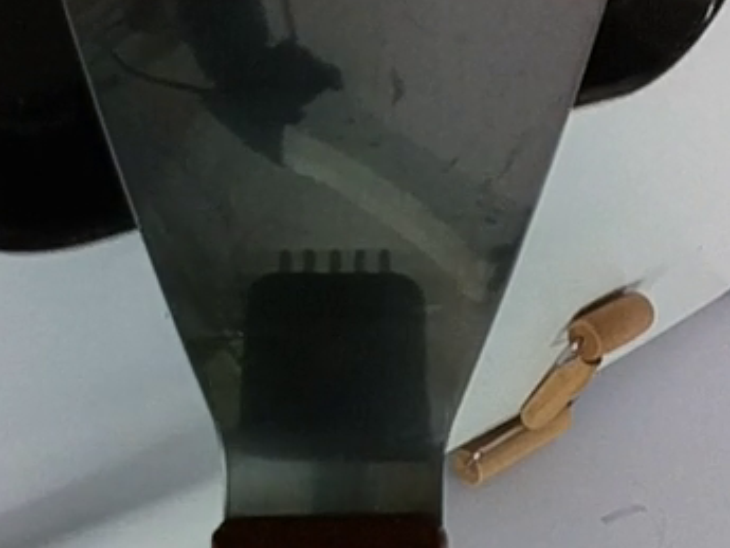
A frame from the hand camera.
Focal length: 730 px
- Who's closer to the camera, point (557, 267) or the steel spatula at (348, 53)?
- the steel spatula at (348, 53)
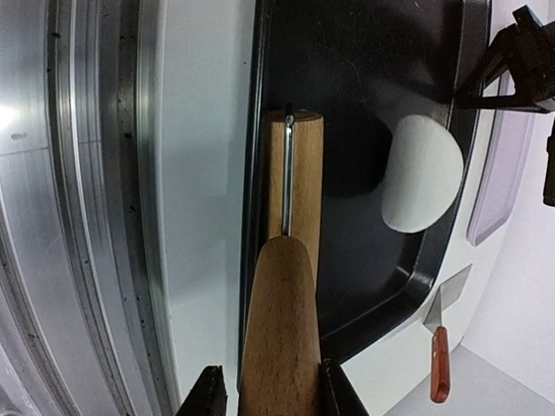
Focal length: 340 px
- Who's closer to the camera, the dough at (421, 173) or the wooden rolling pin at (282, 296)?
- the wooden rolling pin
